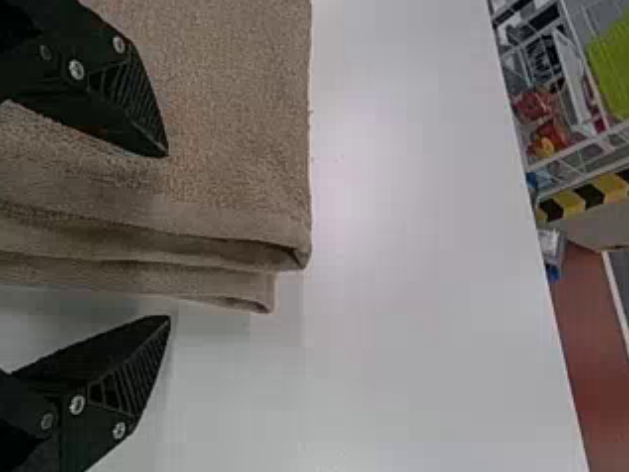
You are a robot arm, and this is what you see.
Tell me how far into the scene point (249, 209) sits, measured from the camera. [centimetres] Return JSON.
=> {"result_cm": 20.4}
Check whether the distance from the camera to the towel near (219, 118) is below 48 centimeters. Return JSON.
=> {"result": true}
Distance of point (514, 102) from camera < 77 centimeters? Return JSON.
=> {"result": false}
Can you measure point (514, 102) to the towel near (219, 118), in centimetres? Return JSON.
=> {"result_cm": 164.3}
